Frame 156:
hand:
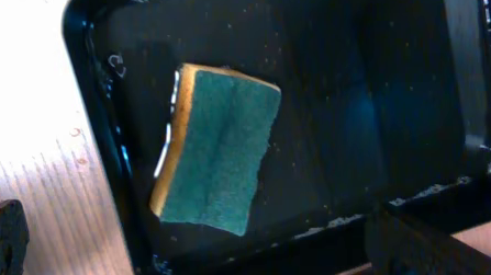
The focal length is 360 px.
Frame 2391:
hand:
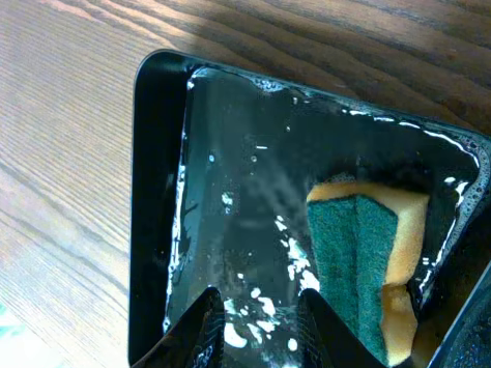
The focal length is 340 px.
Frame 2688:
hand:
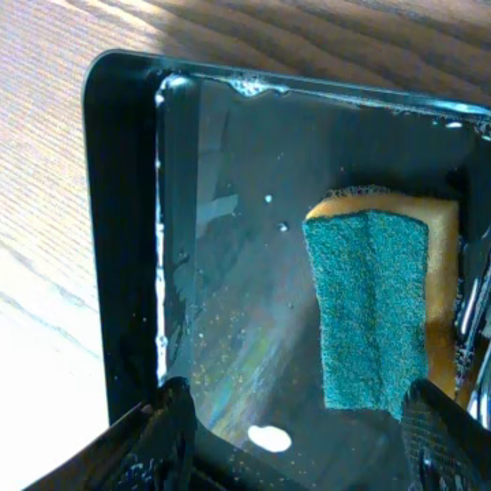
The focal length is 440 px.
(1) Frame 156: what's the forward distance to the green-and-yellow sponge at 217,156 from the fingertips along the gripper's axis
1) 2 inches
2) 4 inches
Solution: 2
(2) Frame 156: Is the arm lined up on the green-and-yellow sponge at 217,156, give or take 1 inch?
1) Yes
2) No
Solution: 2
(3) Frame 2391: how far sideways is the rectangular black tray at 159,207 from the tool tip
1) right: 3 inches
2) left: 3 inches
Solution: 2
